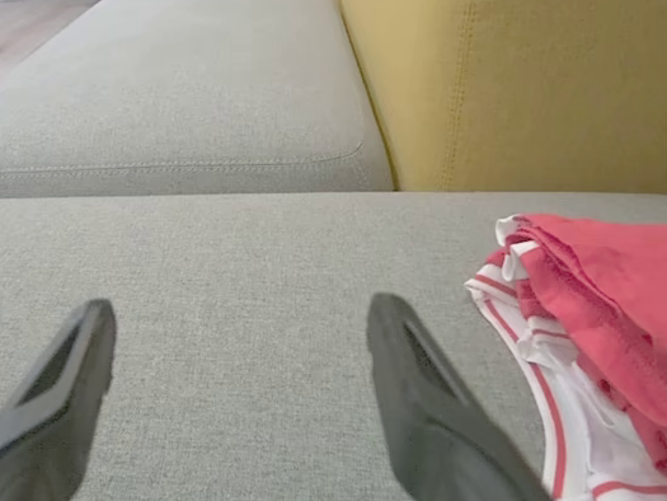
the point at <104, 477>-to-point at <441, 130> depth gap: 37.2 centimetres
viewer distance to the point at <258, 404>: 28.7 centimetres
depth reading for the point at <18, 494>: 6.7 centimetres
farther object (the point at <242, 3> | the point at <635, 233>): The point at <242, 3>
the point at <576, 435> camera range: 27.9 centimetres
the point at <18, 494>–the point at <576, 435> distance: 25.8 centimetres
the point at <441, 130> ↔ the point at <258, 404> distance: 40.5 centimetres
